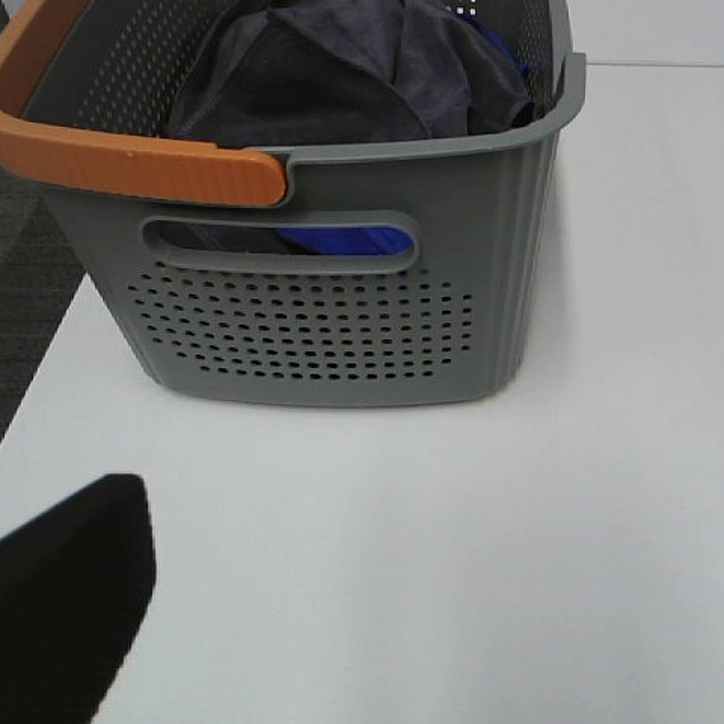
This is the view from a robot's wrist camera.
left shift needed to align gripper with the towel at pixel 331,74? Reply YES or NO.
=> YES
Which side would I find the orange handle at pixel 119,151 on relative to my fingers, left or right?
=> Left
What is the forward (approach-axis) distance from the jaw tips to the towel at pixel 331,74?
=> About 14.9 inches
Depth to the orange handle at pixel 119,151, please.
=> About 11.1 inches
